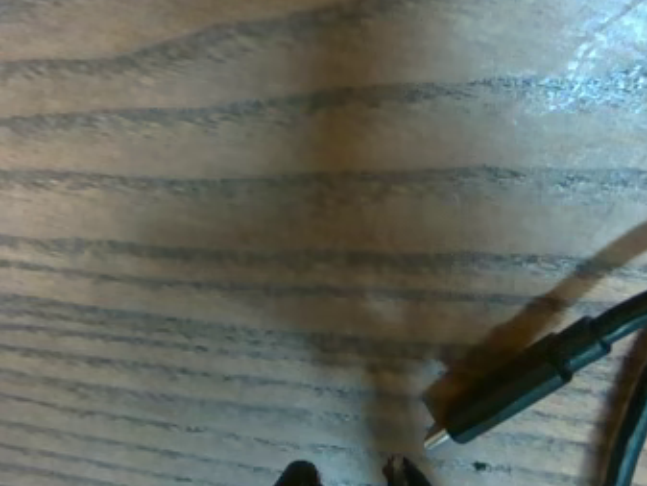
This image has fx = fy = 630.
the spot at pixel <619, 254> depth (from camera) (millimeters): 103
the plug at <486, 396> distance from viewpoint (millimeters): 110
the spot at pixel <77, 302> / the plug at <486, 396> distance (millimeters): 77
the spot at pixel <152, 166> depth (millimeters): 111
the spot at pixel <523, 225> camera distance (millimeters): 104
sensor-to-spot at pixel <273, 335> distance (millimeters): 114
